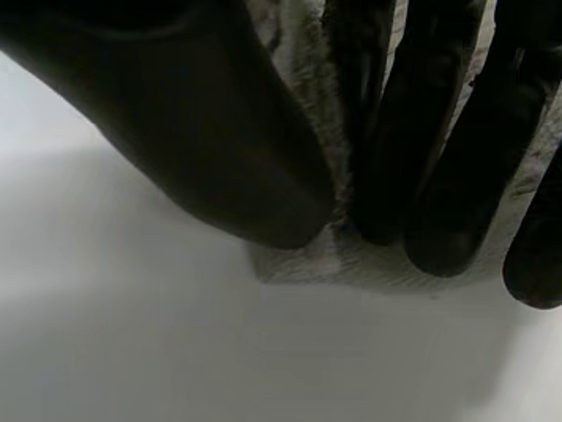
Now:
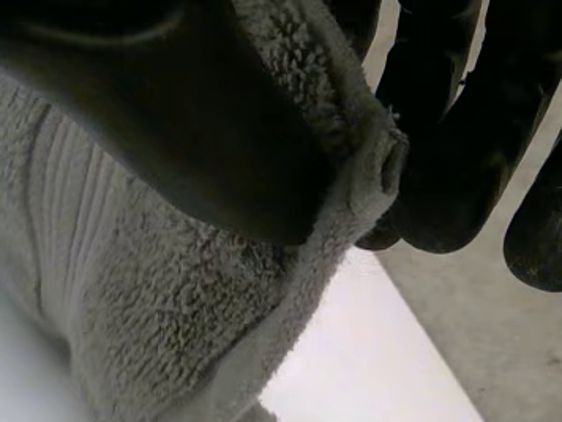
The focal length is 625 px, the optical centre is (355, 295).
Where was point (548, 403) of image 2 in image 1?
out of view
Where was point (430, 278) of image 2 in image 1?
out of view
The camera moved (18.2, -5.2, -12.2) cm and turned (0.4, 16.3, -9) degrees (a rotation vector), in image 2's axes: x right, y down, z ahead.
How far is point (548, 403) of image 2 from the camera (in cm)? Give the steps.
Match in image 1: out of view, so can't triangulate
Depth by eye ~ 67.3 cm
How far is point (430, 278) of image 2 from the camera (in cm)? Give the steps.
Match in image 1: out of view, so can't triangulate
Depth by eye ~ 71.6 cm
